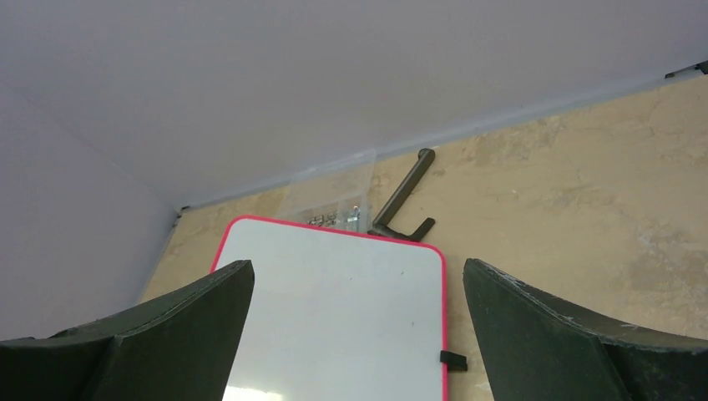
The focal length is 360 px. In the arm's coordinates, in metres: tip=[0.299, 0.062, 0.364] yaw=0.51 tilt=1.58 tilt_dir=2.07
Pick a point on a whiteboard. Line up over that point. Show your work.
Whiteboard: at (342, 338)
Spot straight below the gripper: below the picture
Offset right in the picture ~ -0.155 m
Offset up in the picture ~ 0.104 m
Picture right, in the arm's axes = (cos(yaw), sin(yaw)) = (cos(0.51), sin(0.51)) = (0.873, 0.488)
Picture up, in the arm's axes = (-sin(yaw), cos(yaw)) = (-0.488, 0.873)
Move = offset right * picture right + offset up * picture up = -0.155 * (0.873, 0.488) + 0.104 * (-0.488, 0.873) = (-0.186, 0.015) m
Goal = tip + move = (0.299, 0.062) + (-0.186, 0.015) = (0.113, 0.077) m
Distance to move = sqrt((-0.186)**2 + 0.015**2) = 0.187 m
Lined up already (within 0.02 m)? 0.187 >= 0.02, so no
